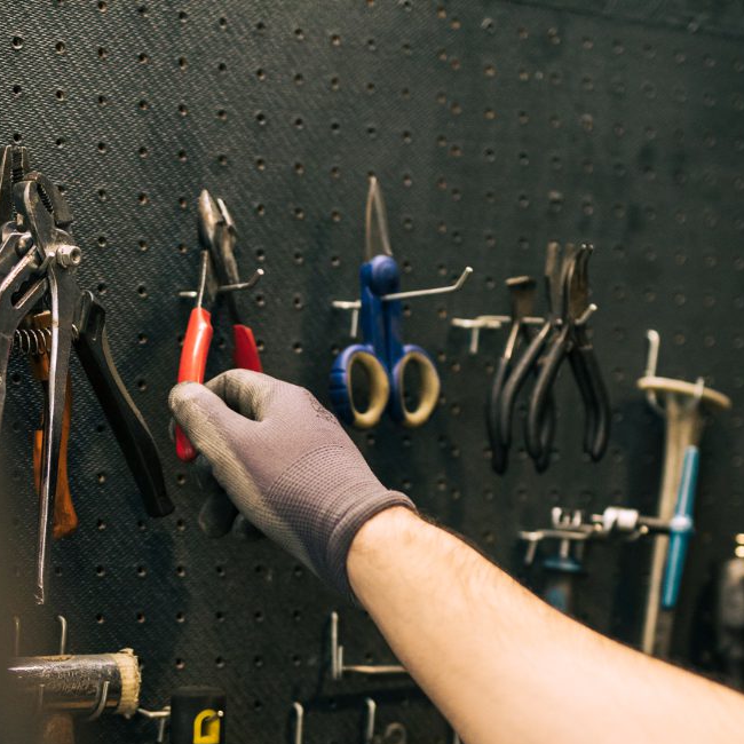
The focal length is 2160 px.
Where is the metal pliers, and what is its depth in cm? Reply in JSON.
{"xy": [73, 326], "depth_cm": 132.9}
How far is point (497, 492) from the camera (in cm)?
156.5
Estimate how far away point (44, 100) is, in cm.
140.3
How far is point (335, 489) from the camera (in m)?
1.215
